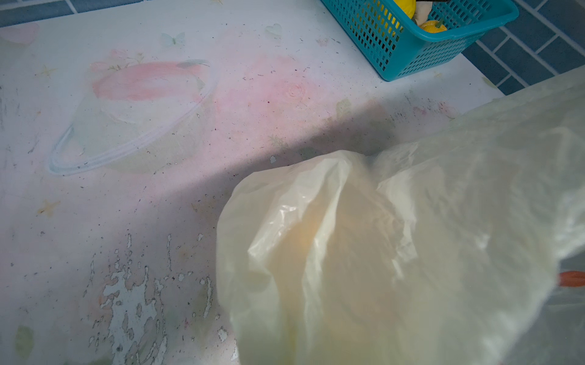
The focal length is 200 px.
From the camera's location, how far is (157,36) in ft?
1.189

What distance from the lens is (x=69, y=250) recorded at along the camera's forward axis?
0.772 ft

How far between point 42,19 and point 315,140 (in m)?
0.502

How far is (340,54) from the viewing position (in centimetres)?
42.4

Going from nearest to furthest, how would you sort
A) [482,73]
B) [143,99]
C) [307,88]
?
1. [143,99]
2. [307,88]
3. [482,73]

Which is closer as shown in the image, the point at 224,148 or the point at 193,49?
the point at 224,148

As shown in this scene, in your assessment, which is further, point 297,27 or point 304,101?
point 297,27

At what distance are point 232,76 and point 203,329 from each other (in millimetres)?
357

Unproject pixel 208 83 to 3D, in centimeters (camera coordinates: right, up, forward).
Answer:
(-13.1, 17.8, 34.4)

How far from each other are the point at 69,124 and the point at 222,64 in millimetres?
239

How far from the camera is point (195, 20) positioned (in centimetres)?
39.0

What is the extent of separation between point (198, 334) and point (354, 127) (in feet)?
1.190

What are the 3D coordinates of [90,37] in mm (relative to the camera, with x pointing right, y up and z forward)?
(-323, 248, 339)

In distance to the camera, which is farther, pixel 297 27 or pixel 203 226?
pixel 297 27

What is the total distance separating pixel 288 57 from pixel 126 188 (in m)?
0.346

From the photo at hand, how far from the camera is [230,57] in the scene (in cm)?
37.1

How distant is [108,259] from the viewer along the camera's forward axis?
23.8 centimetres

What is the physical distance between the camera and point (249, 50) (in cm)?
38.5

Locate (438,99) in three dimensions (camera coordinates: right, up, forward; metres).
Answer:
(0.316, 0.188, 0.424)

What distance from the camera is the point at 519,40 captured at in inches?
17.85

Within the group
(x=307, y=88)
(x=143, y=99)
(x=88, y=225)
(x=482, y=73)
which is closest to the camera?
(x=88, y=225)

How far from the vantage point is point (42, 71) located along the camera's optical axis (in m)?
0.306

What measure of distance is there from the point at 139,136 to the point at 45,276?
0.605 ft
